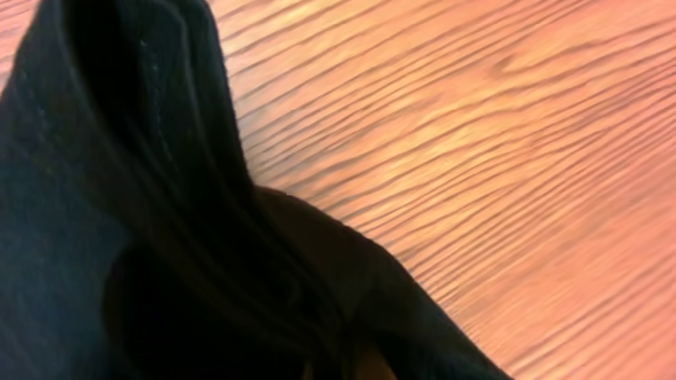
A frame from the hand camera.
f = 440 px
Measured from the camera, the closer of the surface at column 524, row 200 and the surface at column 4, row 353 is the surface at column 4, row 353.
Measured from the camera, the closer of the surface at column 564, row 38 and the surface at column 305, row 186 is the surface at column 305, row 186.
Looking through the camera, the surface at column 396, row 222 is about 0.245 m away.
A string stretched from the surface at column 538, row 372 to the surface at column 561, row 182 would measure 0.117 m.
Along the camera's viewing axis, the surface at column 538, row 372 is 0.269 m out.
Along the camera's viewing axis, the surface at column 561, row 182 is 0.272 m out.
